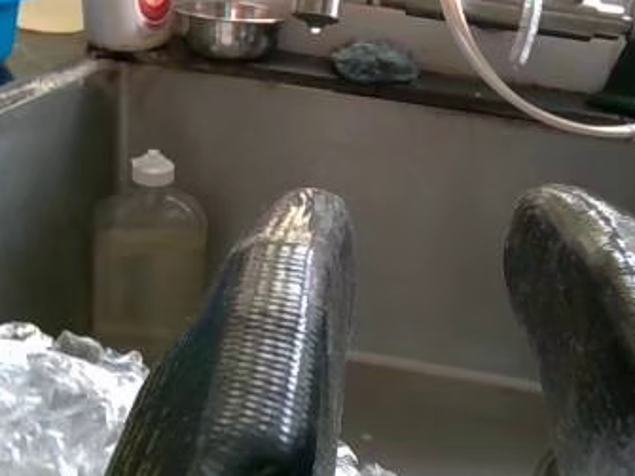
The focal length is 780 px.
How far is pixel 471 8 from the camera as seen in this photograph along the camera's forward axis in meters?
0.52

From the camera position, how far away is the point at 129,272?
57.0cm

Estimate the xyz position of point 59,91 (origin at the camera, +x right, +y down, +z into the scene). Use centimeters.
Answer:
(-16.5, -9.5, 50.0)

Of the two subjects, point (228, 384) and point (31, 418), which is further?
point (31, 418)

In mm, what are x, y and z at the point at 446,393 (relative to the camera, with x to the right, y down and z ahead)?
(102, 120, 606)

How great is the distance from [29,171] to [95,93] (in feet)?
0.30

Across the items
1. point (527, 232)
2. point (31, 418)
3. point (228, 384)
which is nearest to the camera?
point (228, 384)

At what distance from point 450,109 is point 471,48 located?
0.157 feet

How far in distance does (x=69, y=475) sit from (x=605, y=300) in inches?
3.65

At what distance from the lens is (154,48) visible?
22.84 inches

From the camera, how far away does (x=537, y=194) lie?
0.307 ft

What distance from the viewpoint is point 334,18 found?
0.36 metres

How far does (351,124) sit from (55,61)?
0.21 metres

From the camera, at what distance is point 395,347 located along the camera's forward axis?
24.57 inches

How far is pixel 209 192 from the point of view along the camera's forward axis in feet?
2.01

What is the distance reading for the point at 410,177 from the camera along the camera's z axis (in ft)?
1.89

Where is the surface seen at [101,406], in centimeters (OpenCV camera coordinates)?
(-3.7, 2.9, 13.9)

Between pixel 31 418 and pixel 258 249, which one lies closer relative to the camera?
pixel 258 249

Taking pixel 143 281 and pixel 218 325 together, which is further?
pixel 143 281

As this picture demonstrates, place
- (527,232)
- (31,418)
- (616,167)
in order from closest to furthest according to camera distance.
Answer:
1. (527,232)
2. (31,418)
3. (616,167)

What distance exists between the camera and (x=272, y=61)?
57.7cm

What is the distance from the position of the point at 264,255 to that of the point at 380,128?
1.643 ft

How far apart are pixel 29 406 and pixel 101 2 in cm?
46.2
